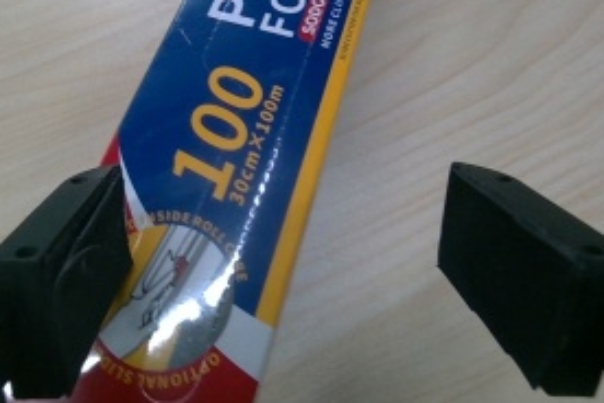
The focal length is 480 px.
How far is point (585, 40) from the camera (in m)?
0.20
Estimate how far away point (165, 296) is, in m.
0.10
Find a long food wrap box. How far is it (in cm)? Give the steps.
Position in the image: (217, 147)
Edges: (118, 130), (308, 204)
Span in pixels = sqrt((308 - 118)^2 + (204 - 130)^2) = 204 px
Real span: about 4.9 cm
Distance from the camera = focal length * real span / span in pixels = 480 * 4.9 / 204 = 11.5 cm
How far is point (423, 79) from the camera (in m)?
0.19
